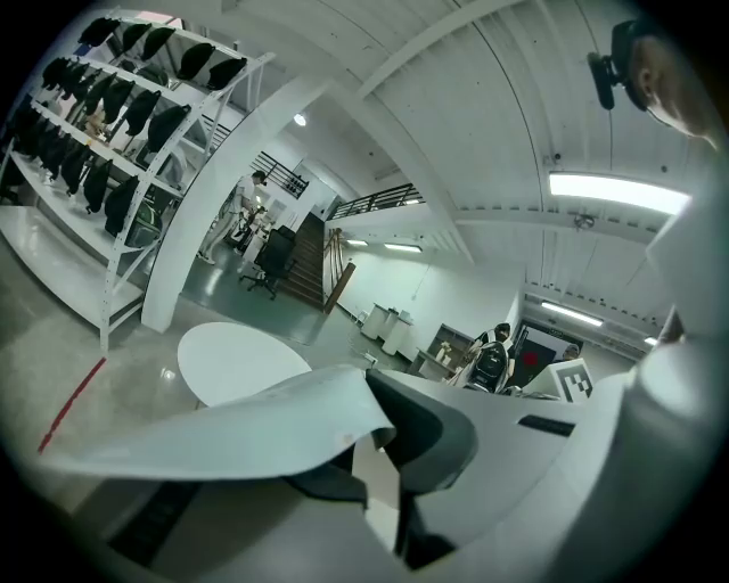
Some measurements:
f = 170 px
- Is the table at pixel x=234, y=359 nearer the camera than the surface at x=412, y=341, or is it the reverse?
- The table at pixel x=234, y=359
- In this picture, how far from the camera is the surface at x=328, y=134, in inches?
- 214.6 inches
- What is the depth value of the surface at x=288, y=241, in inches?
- 111.8 inches
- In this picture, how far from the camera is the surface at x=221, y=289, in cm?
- 175.8 centimetres
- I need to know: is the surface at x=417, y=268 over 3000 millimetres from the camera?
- Yep
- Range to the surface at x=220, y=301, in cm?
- 152.4 centimetres
